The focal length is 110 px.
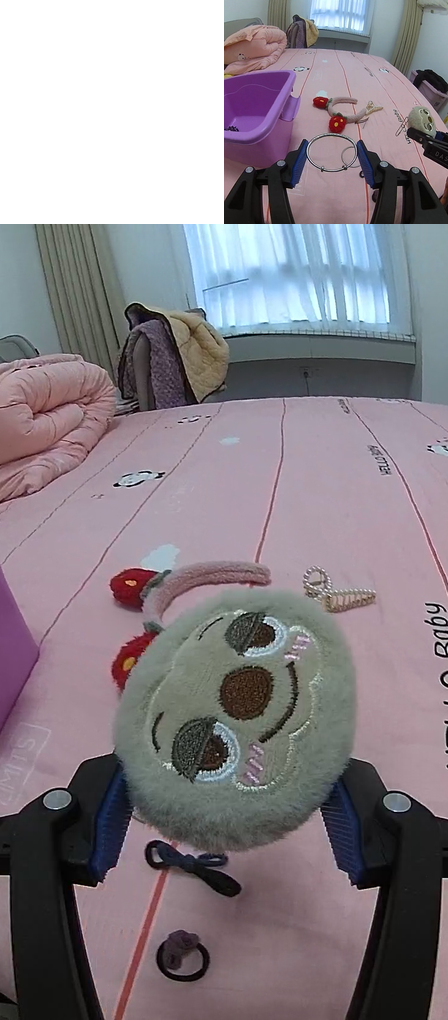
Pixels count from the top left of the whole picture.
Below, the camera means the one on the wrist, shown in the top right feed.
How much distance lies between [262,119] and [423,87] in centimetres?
180.9

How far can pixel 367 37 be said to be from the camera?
2.09 m

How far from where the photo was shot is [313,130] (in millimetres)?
371

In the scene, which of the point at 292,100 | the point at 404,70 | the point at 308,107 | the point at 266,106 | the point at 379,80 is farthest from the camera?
the point at 404,70

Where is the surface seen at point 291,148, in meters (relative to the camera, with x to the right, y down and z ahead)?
(-0.133, 0.110, 0.307)

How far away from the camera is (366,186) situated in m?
0.24

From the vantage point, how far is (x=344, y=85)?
2.089 ft

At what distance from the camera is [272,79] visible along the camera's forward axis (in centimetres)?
30.0

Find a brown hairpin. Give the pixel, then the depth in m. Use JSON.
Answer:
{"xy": [363, 121], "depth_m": 0.425}

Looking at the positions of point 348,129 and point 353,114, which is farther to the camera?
point 353,114

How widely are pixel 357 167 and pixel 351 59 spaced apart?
1.13m

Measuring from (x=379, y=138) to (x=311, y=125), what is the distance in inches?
9.74

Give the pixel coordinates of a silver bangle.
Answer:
(312, 157)

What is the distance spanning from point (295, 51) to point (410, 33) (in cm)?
235.3

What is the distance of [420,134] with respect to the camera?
13.8cm

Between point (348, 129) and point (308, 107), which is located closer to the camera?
point (348, 129)

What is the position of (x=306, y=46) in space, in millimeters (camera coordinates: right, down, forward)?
(-461, -1049, 1529)

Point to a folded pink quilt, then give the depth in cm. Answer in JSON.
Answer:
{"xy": [254, 46], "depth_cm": 63.0}

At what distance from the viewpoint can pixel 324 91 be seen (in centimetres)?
57.3

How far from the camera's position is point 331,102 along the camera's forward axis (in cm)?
46.0

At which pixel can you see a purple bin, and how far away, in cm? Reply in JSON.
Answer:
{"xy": [246, 104], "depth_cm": 33.7}
